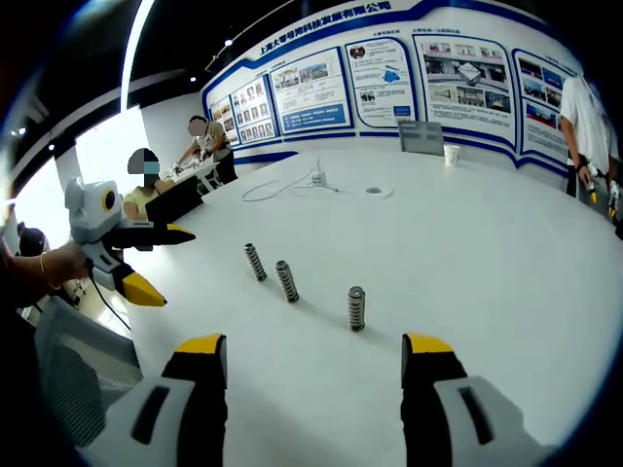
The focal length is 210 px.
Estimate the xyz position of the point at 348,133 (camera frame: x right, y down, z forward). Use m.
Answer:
(0.393, -1.286, 2.207)

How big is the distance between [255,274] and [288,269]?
0.087 metres

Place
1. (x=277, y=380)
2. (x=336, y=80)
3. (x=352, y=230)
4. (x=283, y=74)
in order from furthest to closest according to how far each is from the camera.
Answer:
(x=283, y=74) → (x=336, y=80) → (x=352, y=230) → (x=277, y=380)

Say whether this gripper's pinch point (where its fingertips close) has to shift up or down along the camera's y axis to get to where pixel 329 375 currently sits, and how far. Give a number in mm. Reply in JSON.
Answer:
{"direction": "down", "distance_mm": 63}

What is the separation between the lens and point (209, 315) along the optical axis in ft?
0.784

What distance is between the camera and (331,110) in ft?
6.973

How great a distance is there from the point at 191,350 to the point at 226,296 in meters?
0.206

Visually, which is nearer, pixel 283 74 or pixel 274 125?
pixel 283 74

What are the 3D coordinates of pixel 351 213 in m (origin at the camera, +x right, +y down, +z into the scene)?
(0.076, -0.056, 0.418)

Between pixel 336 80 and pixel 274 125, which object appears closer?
pixel 336 80

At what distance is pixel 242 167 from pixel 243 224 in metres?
4.017

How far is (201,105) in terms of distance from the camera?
3502 millimetres

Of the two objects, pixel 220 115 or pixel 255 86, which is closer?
pixel 255 86

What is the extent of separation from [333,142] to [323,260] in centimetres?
246.7

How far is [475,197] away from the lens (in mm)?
407

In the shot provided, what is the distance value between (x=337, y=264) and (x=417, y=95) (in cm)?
209.3

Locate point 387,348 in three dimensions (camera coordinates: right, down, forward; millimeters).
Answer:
(71, 106, 171)

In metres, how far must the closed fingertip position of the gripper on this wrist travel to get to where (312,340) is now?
0.082

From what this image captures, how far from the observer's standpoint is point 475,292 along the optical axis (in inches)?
7.67

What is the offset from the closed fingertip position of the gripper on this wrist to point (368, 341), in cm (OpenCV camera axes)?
(4.9, 3.9, 5.8)

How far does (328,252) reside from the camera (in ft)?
1.049

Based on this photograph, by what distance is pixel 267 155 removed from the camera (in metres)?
3.261

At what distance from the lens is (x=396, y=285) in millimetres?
238

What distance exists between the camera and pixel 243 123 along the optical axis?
10.218ft

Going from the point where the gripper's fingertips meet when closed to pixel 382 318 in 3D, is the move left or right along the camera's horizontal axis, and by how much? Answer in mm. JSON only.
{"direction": "right", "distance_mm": 68}

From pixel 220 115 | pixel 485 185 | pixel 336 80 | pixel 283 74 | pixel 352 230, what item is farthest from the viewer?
pixel 220 115

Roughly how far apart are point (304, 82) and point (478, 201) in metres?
2.613
